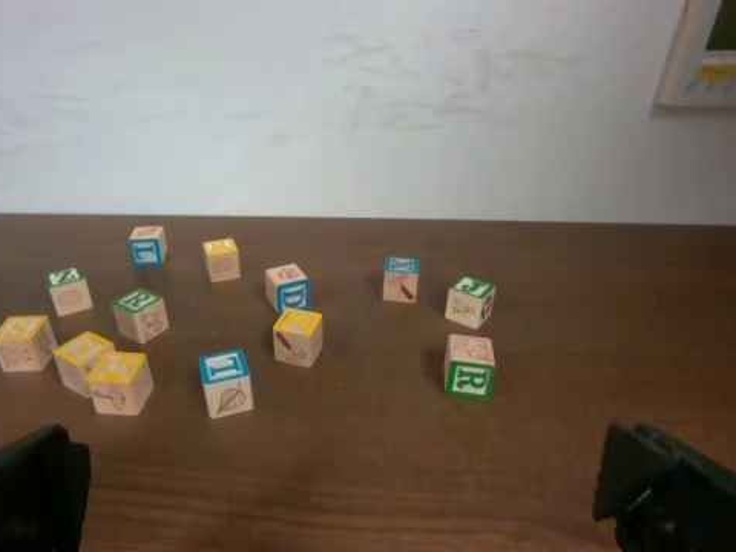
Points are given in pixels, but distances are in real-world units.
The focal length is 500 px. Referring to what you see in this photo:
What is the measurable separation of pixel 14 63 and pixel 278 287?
1.382 feet

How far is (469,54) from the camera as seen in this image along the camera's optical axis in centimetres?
54.5

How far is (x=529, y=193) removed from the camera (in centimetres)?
62.8

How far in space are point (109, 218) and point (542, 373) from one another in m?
0.530

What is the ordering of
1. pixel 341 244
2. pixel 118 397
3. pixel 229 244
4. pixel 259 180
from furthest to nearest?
pixel 259 180 → pixel 341 244 → pixel 229 244 → pixel 118 397

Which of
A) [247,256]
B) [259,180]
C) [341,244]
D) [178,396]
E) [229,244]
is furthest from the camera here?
[259,180]

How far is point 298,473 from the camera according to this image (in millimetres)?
293

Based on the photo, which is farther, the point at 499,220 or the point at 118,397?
the point at 499,220

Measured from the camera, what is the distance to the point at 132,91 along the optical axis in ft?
1.787

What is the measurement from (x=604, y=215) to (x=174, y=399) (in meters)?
0.551

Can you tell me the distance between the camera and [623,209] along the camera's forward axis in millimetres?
642

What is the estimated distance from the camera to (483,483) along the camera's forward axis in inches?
11.60

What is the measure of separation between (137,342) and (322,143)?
318 mm

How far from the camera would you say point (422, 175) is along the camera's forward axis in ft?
2.005

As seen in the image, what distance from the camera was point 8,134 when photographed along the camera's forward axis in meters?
0.560

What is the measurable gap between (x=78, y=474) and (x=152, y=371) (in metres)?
0.300

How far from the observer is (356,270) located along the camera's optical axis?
0.513 meters

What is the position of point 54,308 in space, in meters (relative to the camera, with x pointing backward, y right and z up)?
(-0.427, -0.287, -0.030)

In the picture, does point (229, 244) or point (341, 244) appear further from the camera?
point (341, 244)

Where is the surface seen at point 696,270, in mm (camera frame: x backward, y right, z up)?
(-542, 335, 5)

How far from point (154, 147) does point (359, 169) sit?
25.0cm

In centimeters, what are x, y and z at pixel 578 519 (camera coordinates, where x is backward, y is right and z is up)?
(-27.9, 11.3, -13.1)

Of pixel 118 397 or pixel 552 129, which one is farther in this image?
pixel 552 129
